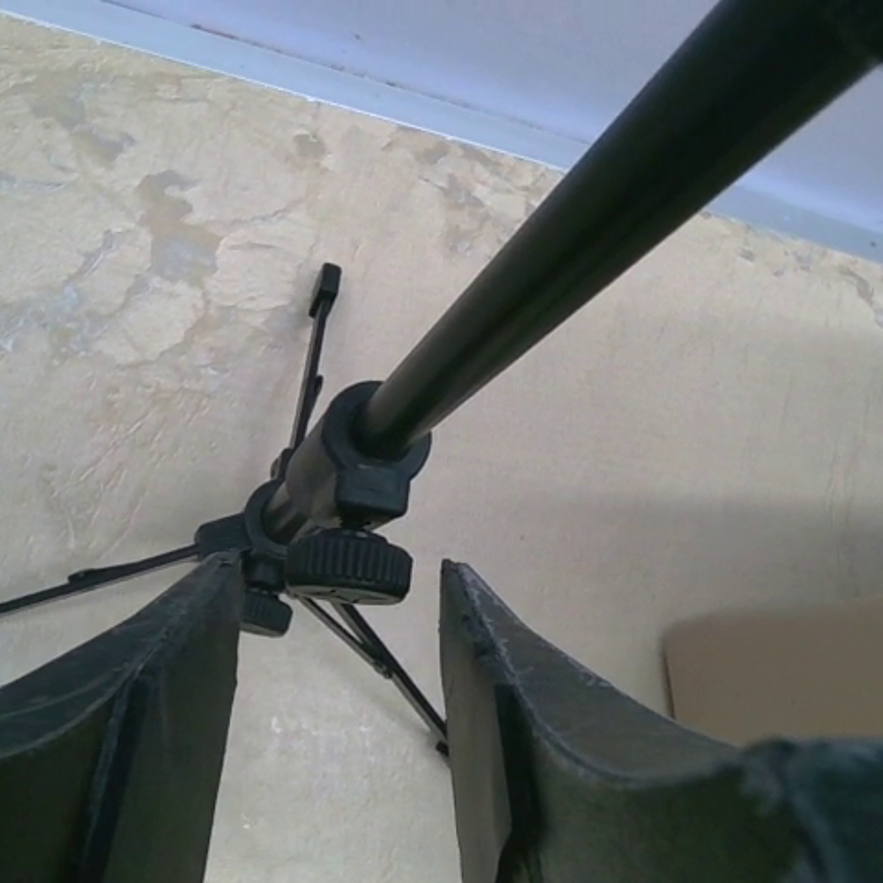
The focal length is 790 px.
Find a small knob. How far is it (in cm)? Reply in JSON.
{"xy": [346, 565], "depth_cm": 14.0}
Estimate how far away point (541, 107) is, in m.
0.38
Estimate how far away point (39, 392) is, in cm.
27.1
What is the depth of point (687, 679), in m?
0.30
